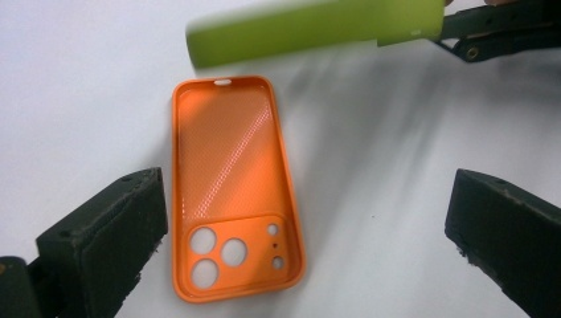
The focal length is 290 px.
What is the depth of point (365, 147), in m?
0.219
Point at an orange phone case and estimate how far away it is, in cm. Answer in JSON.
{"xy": [232, 192], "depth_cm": 19.3}
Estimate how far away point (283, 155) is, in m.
0.200
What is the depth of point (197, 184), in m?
0.193
